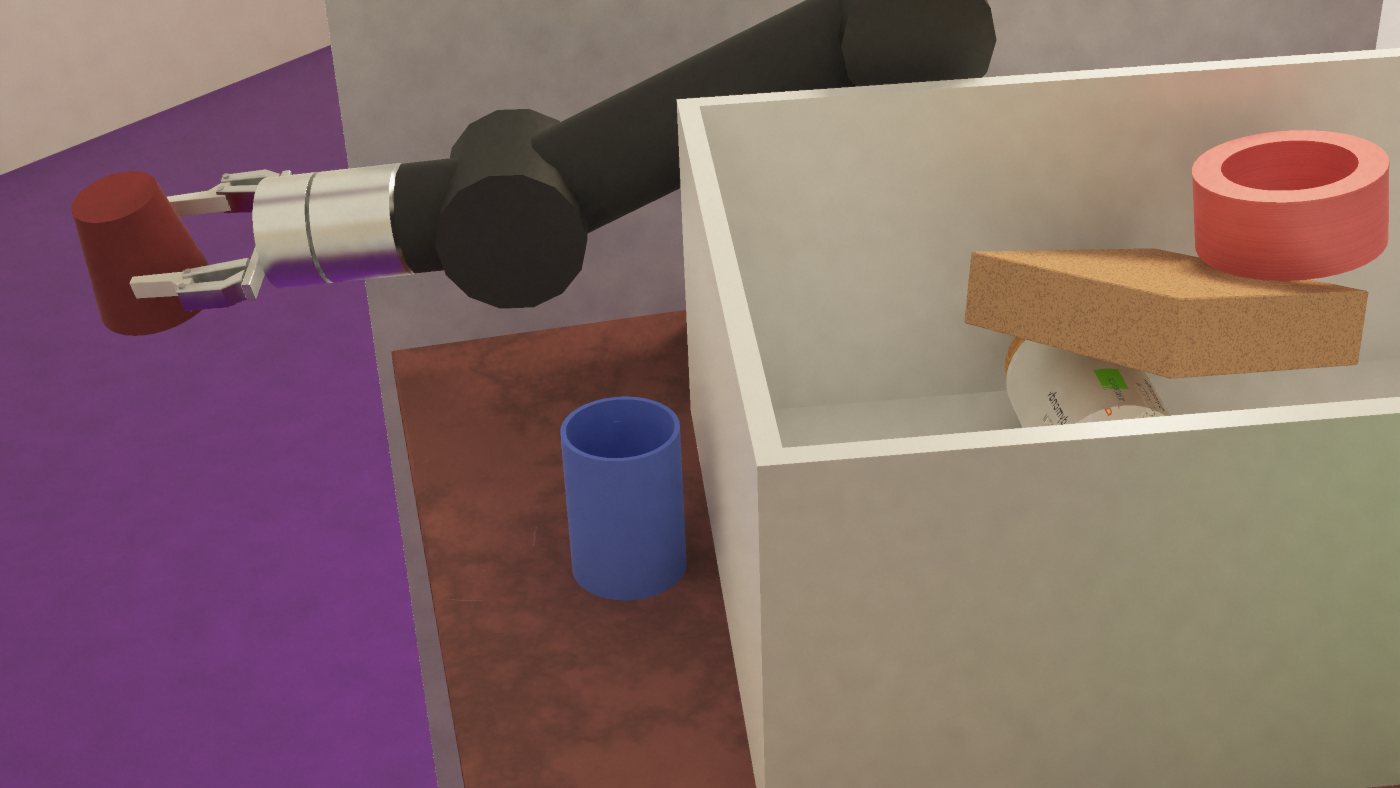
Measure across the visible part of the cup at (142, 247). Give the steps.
Real size ≈ 10.8 cm
Edge pixels: (122, 172), (165, 330)
Size in the image = √((165 − 122)² + (330 − 172)²) = 164 px
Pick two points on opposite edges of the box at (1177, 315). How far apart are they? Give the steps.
Real size ≈ 22.2 cm
Edge pixels: (969, 274), (1359, 352)
Size in the image = √((1359 − 969)² + (352 − 274)²) = 398 px
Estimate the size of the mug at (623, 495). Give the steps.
Real size ≈ 11.6 cm
Edge pixels: (618, 397), (630, 599)
Size in the image = √((630 − 618)² + (599 − 397)²) = 202 px
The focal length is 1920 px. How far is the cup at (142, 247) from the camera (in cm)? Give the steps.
Distance = focal length × real size / size in the image = 1920 × 10.8 / 164 = 126.4 cm
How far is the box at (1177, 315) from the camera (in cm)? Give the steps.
Distance = focal length × real size / size in the image = 1920 × 22.2 / 398 = 107.1 cm
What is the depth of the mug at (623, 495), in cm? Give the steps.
Distance = focal length × real size / size in the image = 1920 × 11.6 / 202 = 110.3 cm
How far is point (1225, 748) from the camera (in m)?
0.922
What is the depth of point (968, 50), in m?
1.173
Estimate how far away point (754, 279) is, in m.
1.206
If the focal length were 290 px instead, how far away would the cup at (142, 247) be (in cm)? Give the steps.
Distance = focal length × real size / size in the image = 290 × 10.8 / 164 = 19.1 cm
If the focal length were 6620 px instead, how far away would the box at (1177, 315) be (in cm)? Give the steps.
Distance = focal length × real size / size in the image = 6620 × 22.2 / 398 = 369.3 cm
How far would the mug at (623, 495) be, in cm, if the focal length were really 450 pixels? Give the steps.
Distance = focal length × real size / size in the image = 450 × 11.6 / 202 = 25.8 cm
